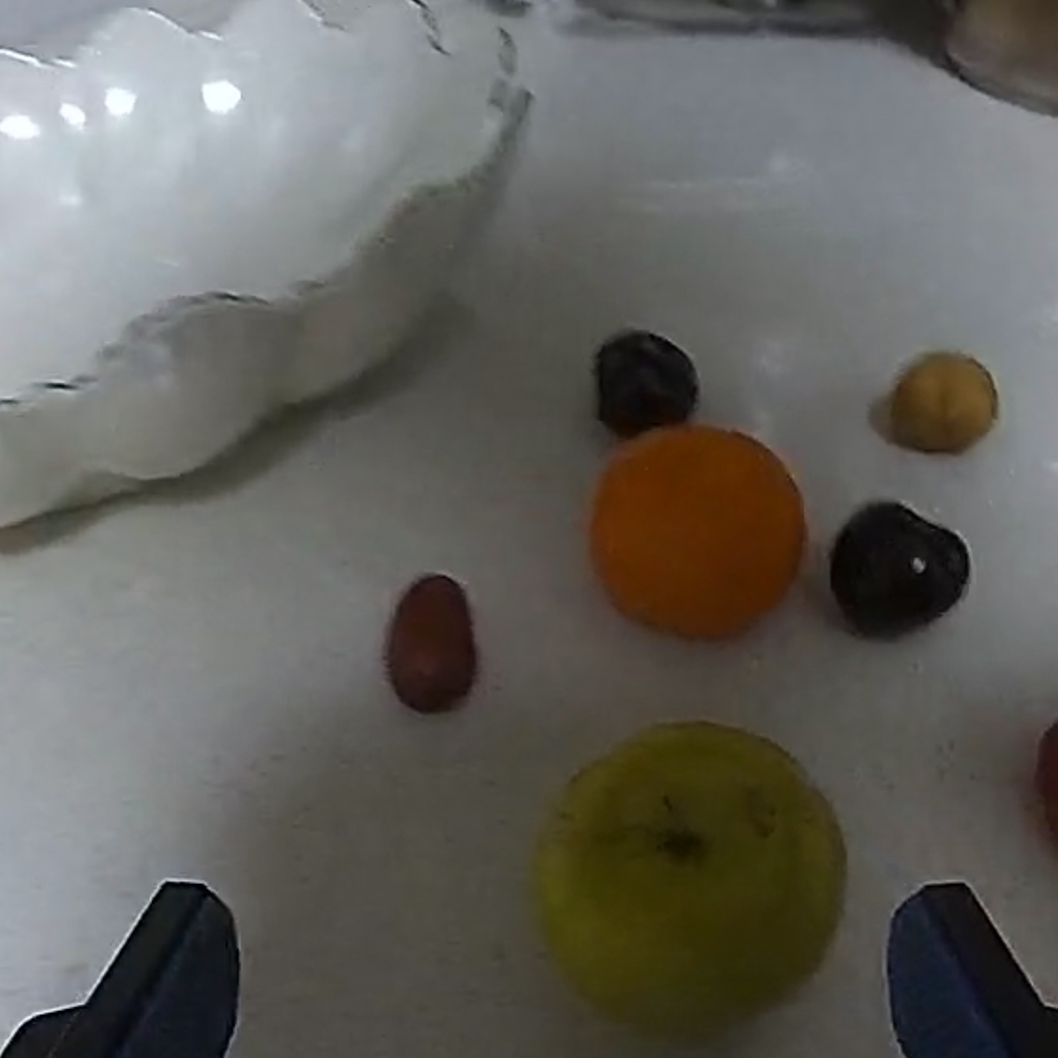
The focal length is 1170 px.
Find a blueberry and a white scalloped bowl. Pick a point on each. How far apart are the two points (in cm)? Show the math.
Blueberry: at (895, 571), depth ~ 22.9 cm
White scalloped bowl: at (42, 289), depth ~ 36.1 cm
Difference across the image ~ 26.4 cm
Depth difference = 36.1 - 22.9 = 13.2 cm
Straight-line distance = sqrt(difference across the image**2 + depth difference**2) = sqrt(26.4**2 + 13.2**2) = 29.5 cm
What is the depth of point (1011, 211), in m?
0.387
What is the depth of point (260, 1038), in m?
0.182
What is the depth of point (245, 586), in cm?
26.1
